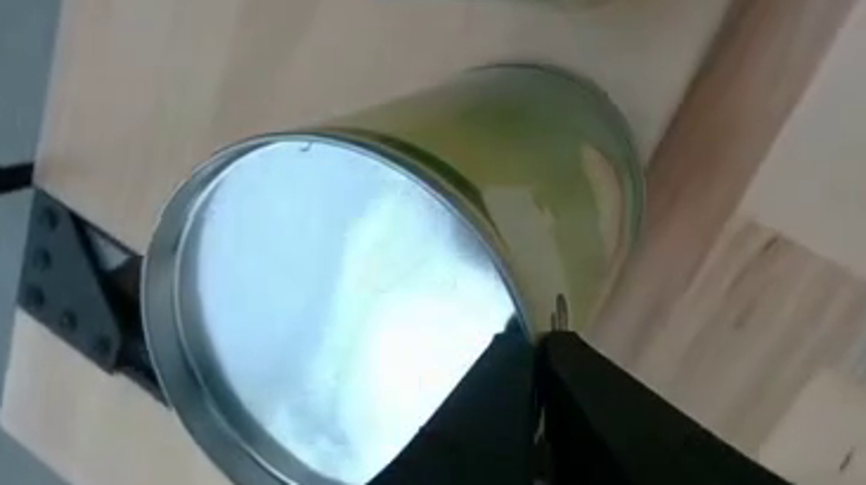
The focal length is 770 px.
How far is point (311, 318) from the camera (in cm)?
12.6
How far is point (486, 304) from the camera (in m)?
0.115
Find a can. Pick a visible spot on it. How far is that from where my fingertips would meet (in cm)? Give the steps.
Where the fingertips would meet: pixel (535, 370), depth ~ 11.0 cm
Can: pixel (391, 228), depth ~ 11.7 cm
Forward = object depth - fingertip depth = 11.7 - 11.0 = 0.7 cm
Right of the fingertips ~ -2.1 cm
Down from the fingertips ~ -2.0 cm
Distance = sqrt(forward**2 + right**2 + down**2) = sqrt(0.7**2 + (-2.1)**2 + (-2.0)**2) = 3.0 cm
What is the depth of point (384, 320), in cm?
12.2
